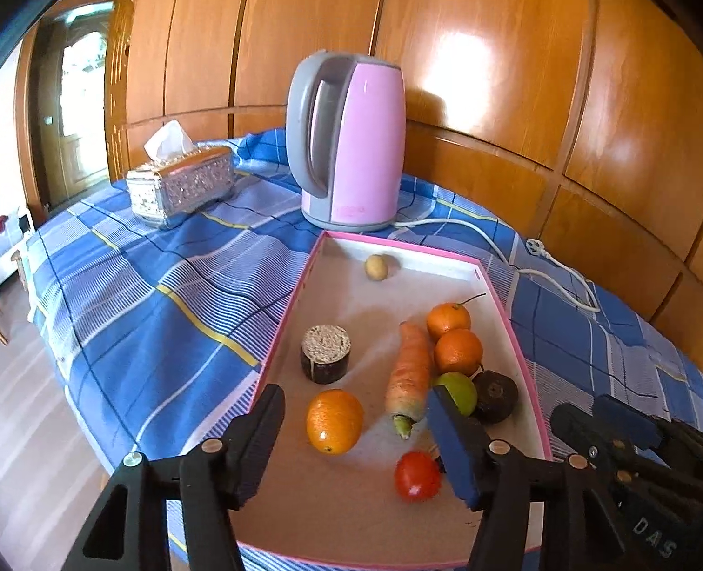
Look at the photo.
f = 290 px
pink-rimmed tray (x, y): (497,308)
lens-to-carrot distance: 17.9 cm
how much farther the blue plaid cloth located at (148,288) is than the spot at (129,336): 5.8 cm
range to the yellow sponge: Not visible
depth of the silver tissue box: 35.4 cm
